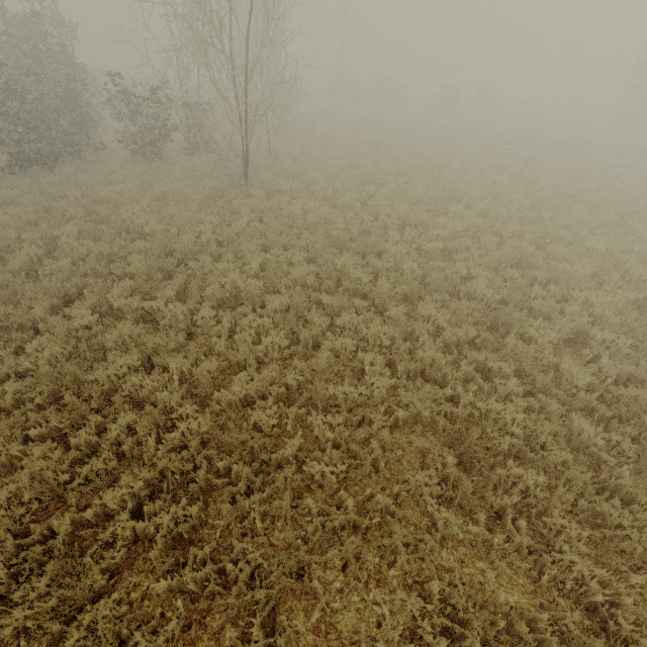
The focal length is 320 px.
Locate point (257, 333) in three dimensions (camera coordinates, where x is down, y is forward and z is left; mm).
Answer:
(204, 6875, 1407)

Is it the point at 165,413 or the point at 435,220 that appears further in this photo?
the point at 435,220

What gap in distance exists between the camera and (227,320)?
7082 millimetres

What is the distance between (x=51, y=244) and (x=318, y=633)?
11940 millimetres

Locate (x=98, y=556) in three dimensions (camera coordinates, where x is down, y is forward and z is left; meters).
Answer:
(2.78, 3.86, 2.68)

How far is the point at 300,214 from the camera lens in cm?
1152

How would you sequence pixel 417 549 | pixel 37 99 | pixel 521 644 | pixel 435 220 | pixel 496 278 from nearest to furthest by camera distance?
pixel 521 644, pixel 417 549, pixel 496 278, pixel 435 220, pixel 37 99

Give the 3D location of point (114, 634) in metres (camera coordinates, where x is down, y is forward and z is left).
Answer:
(3.10, 3.23, 2.08)

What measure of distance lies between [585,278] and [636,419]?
4533mm

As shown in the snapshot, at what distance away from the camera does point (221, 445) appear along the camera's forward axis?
5035mm

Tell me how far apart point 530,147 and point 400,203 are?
1607 centimetres

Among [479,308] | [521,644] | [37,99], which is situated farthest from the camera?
[37,99]

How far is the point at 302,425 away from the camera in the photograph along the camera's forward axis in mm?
5332

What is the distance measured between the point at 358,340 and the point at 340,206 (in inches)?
300

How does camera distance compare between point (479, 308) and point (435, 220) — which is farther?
point (435, 220)

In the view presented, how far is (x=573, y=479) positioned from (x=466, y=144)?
23045 mm

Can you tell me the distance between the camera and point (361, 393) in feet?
18.7

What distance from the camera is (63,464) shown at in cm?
441

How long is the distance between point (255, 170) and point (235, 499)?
51.0 ft

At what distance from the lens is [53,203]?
1198 centimetres

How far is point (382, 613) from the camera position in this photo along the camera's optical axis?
352 centimetres

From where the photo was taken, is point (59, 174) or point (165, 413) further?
point (59, 174)

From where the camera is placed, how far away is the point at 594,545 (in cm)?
404
